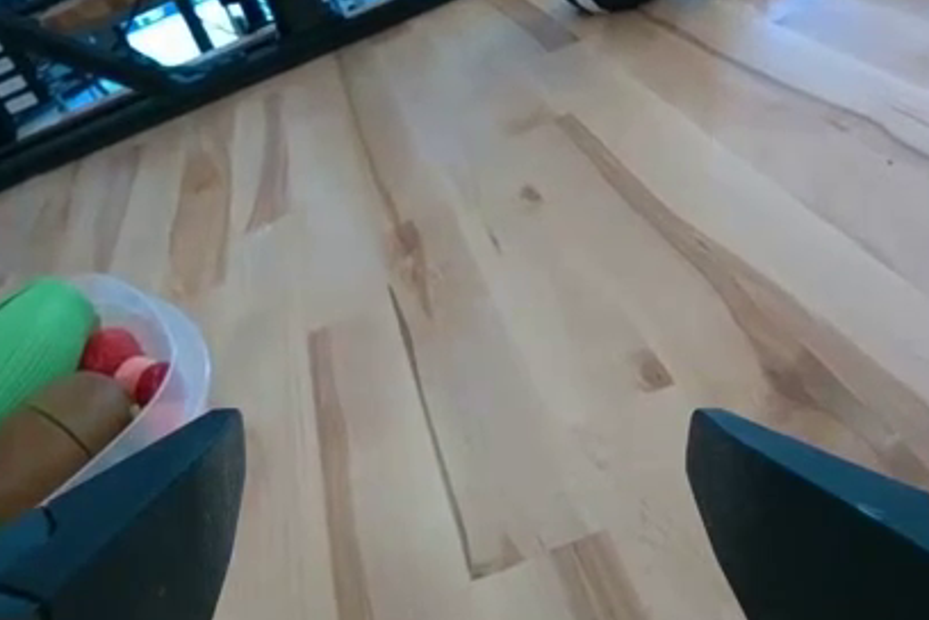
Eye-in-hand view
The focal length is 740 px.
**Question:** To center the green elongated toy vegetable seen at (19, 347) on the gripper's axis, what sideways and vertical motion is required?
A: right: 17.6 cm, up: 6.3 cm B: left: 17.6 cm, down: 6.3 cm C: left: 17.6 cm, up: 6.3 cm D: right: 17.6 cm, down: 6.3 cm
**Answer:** B

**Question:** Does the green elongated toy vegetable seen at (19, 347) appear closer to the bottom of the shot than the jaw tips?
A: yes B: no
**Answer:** B

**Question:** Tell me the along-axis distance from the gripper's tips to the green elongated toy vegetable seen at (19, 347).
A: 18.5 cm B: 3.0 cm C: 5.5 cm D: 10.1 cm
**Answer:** A

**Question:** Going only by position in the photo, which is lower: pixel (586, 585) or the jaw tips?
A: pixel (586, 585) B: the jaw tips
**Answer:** A

